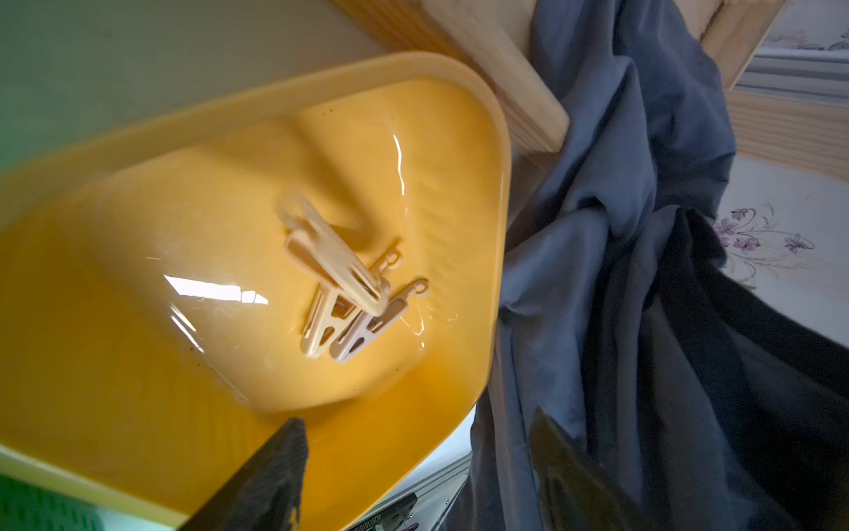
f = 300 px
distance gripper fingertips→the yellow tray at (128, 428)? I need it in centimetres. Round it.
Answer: 10 centimetres.
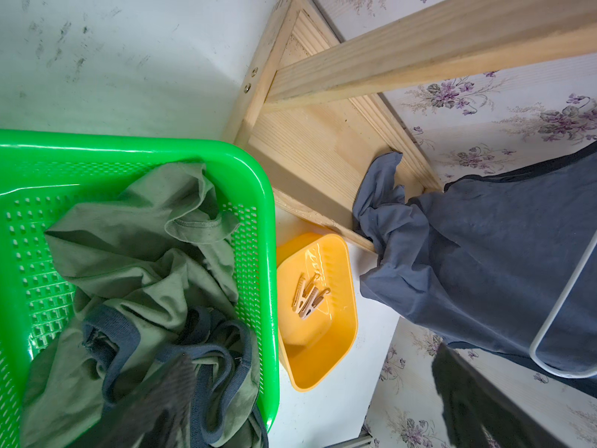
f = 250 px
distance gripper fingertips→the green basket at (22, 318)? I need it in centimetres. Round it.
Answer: 31 centimetres.
